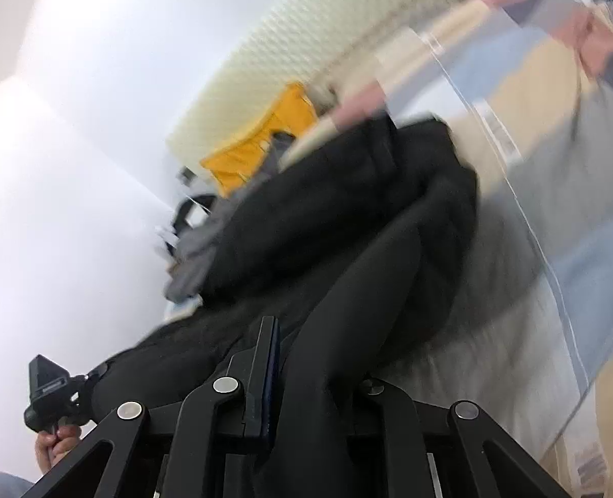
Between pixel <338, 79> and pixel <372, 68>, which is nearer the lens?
Looking at pixel <372, 68> and pixel <338, 79>, the camera sits closer to pixel <372, 68>.
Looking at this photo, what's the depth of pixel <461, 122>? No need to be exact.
From the viewpoint of this photo, pixel <461, 122> is 0.47 m away.
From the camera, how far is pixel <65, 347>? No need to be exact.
Measured from the camera, pixel <65, 347> is 1.16 m away.
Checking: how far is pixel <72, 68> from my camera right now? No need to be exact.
The camera depth at pixel <72, 68> is 1.28 m.
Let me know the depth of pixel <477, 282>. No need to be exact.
Pixel <477, 282> appears at a camera distance of 0.28 m.
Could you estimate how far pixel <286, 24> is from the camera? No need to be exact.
From the look of it, pixel <286, 24> is 1.05 m from the camera.
